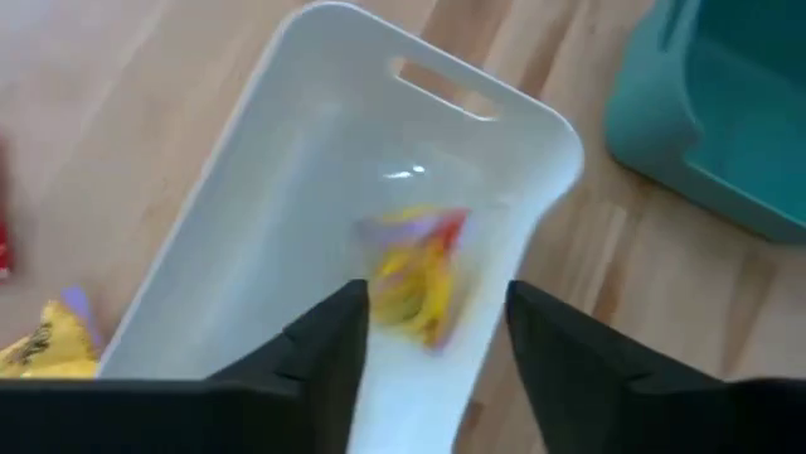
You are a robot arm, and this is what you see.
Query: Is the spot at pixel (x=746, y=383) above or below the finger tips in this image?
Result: below
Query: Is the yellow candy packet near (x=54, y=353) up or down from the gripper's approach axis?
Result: down
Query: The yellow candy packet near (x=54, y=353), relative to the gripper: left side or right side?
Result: left
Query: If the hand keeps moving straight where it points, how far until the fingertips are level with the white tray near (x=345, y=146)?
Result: 14.5 cm
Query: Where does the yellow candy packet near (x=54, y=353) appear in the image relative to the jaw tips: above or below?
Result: below
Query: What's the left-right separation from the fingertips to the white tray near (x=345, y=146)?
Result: 4.6 cm to the left
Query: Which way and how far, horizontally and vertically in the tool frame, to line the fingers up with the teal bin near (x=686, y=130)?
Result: 12.9 cm to the right, then 3.3 cm up
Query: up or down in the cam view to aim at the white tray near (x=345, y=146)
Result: up
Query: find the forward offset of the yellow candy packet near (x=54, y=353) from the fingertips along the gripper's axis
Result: 6.7 cm
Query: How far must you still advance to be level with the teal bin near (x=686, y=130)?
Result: 11.0 cm
